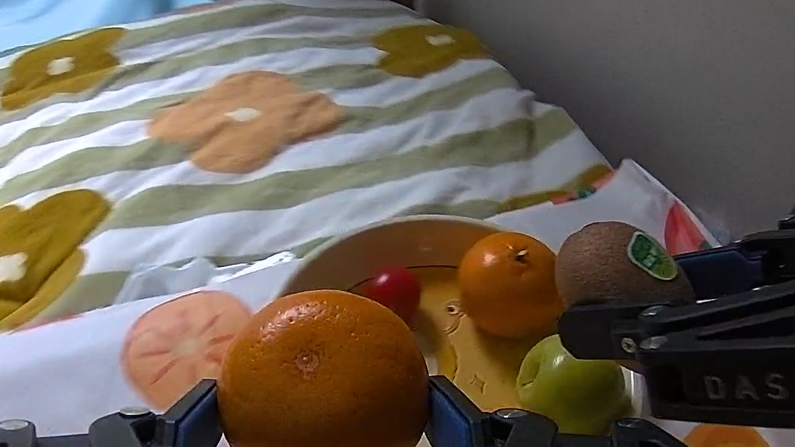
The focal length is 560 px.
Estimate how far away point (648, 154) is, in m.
0.854
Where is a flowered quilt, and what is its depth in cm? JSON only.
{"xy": [13, 193], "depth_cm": 71.8}
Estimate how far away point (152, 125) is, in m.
0.815
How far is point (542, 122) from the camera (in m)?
0.773
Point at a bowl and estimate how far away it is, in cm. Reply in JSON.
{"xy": [422, 247], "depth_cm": 33.8}
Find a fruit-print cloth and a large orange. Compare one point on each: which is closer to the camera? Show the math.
Fruit-print cloth: pixel (55, 374), depth: about 29.8 cm
Large orange: pixel (323, 384), depth: about 12.3 cm
Comparison: 12.3 < 29.8
Closer: large orange
